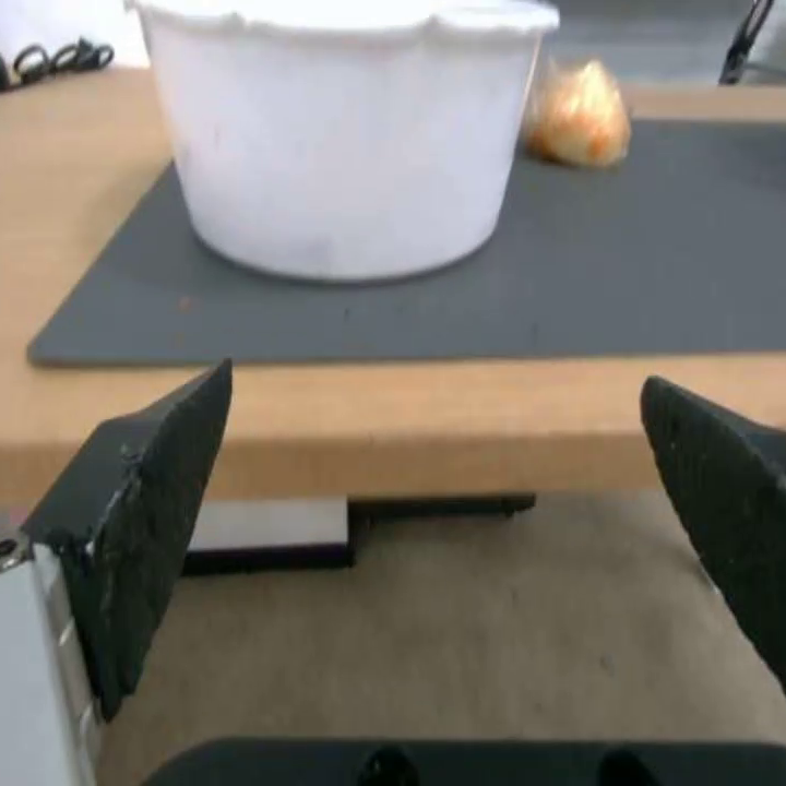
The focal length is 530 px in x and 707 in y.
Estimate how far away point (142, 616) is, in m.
0.09
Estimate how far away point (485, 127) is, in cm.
25.5
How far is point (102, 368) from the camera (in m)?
0.22
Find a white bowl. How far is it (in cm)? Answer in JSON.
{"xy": [345, 132], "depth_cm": 22.9}
